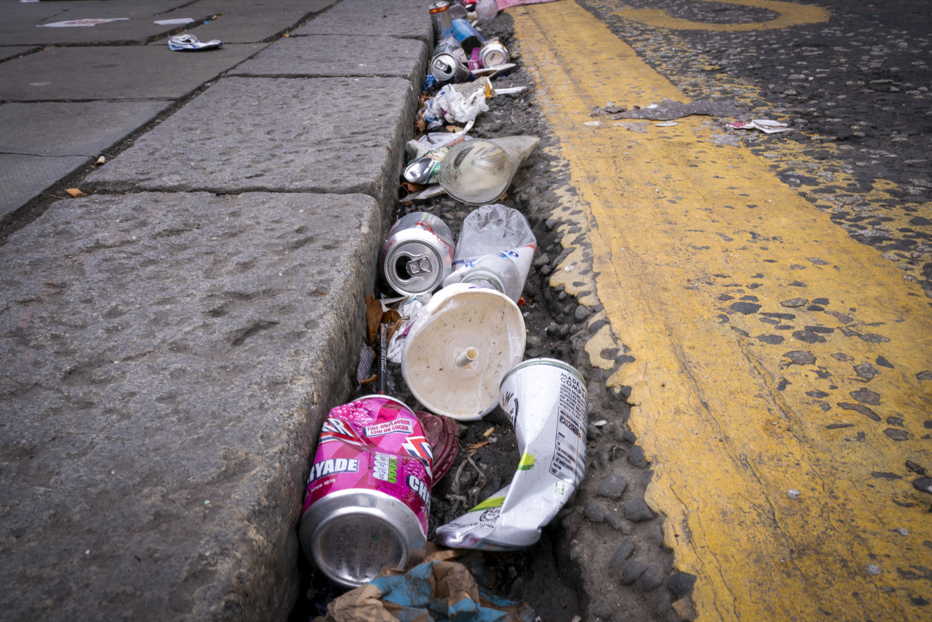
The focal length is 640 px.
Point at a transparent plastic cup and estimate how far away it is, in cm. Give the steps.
Location: (484, 168)
Endpoints: (444, 188), (540, 139)
Size in the image = √((540 − 444)² + (188 − 139)²) = 108 px
Physical size ≈ 11.5 cm
Depth = focal length × physical size ÷ size in the image = 640 × 11.5 ÷ 108 = 68.1 cm
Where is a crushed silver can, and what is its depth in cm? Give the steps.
Location: (367, 490)
Endpoints: (350, 587), (386, 395)
Size in the image = √((386 − 350)² + (587 − 395)²) = 195 px
Physical size ≈ 9.6 cm
Depth = focal length × physical size ÷ size in the image = 640 × 9.6 ÷ 195 = 31.5 cm
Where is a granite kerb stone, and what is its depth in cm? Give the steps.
Location: (276, 139)
Endpoints: (86, 178), (410, 125)
Size in the image = √((410 − 86)² + (178 − 125)²) = 328 px
Physical size ≈ 31.3 cm
Depth = focal length × physical size ÷ size in the image = 640 × 31.3 ÷ 328 = 61.1 cm
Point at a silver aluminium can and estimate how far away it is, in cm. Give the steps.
Location: (361, 535)
Endpoints: (299, 535), (424, 535)
Size in the image = 424 − 299 = 125 px
Physical size ≈ 6.1 cm
Depth = focal length × physical size ÷ size in the image = 640 × 6.1 ÷ 125 = 31.2 cm
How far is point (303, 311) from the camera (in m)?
0.382
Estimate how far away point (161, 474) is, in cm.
28.6
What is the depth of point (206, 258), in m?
0.426
